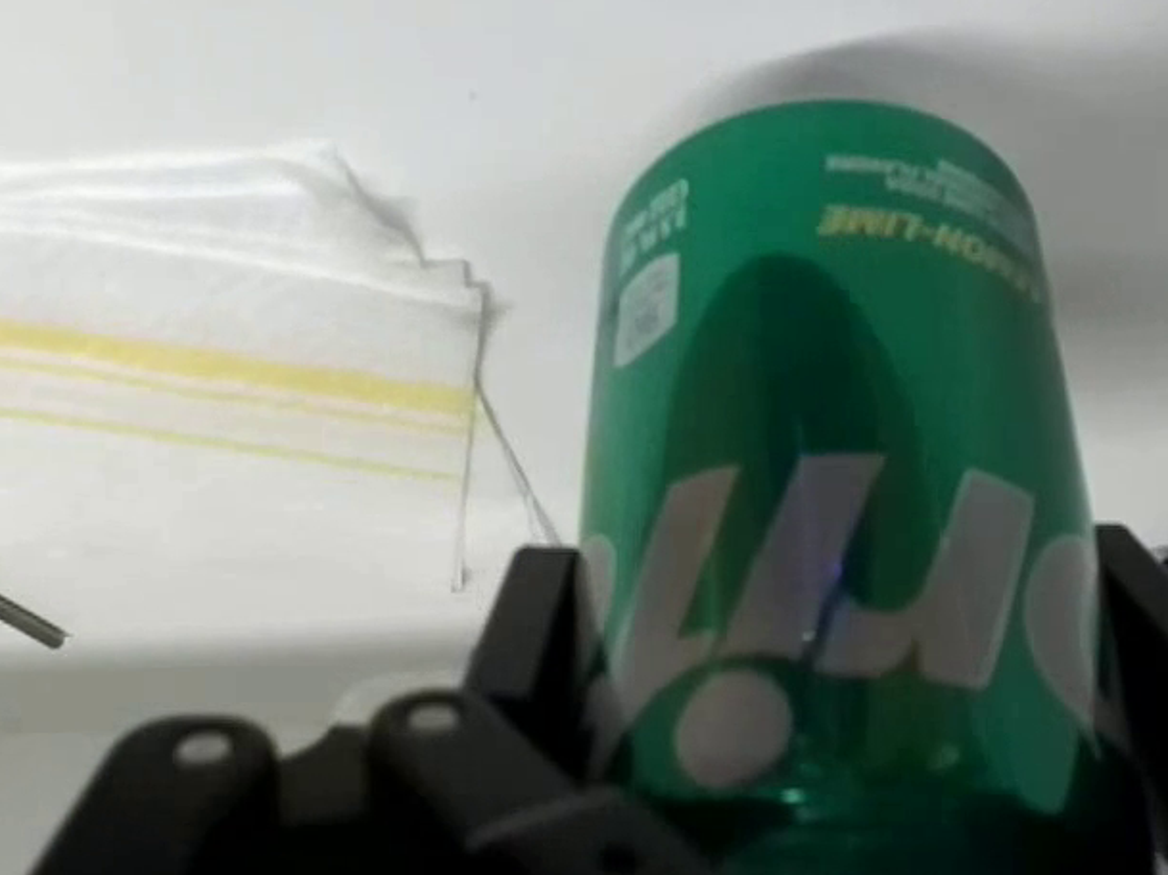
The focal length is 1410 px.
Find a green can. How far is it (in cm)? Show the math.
Pixel: (837, 497)
Edges: (590, 569), (1082, 481)
Size in pixels = √((1082 - 590)² + (569 - 481)²) = 500 px
Actual size ≈ 5.2 cm
Depth = focal length × actual size / size in pixels = 1410 × 5.2 / 500 = 14.7 cm
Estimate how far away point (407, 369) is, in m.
0.27
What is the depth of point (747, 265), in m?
0.15
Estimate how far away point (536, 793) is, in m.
0.11
